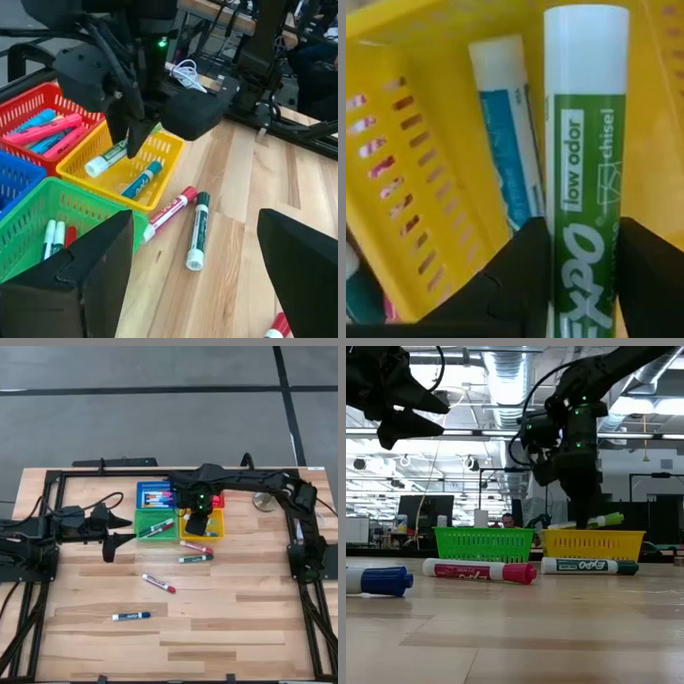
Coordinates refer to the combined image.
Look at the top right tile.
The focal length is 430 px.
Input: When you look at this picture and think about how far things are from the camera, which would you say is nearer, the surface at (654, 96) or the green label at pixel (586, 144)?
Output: The green label at pixel (586, 144)
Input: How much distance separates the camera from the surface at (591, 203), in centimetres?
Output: About 8.7 cm
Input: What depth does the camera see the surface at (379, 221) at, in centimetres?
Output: About 13.1 cm
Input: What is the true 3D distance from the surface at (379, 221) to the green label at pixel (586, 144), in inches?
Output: About 2.9 in
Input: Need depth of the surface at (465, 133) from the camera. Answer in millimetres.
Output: About 166 mm
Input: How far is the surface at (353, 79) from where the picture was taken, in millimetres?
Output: About 130 mm
